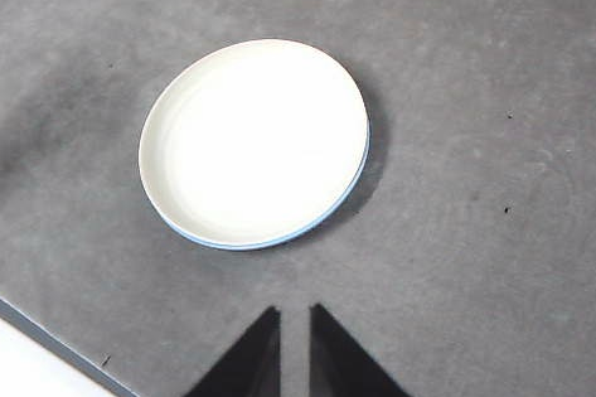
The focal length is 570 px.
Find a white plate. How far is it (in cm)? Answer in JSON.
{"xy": [255, 139], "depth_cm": 50.9}
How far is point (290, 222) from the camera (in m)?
0.46
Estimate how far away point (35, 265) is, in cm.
50.7
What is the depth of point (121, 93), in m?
0.59
